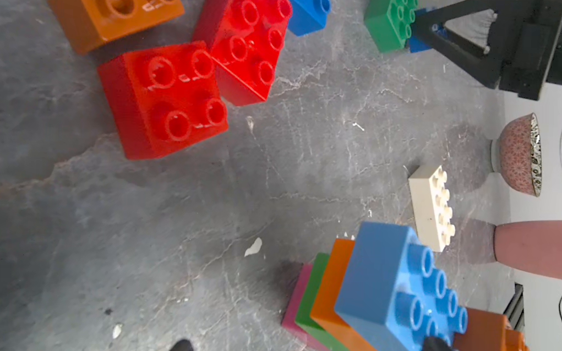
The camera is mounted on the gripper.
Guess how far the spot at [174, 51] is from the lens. 12.2 centimeters
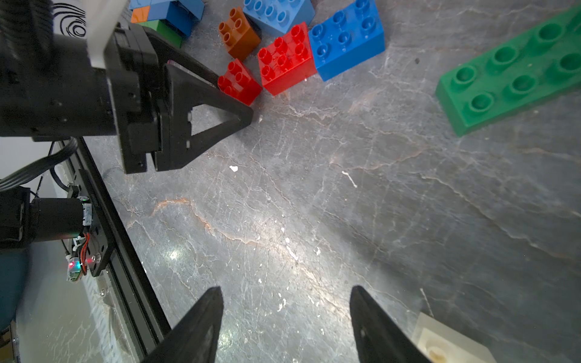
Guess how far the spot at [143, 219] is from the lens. 28.2 centimeters
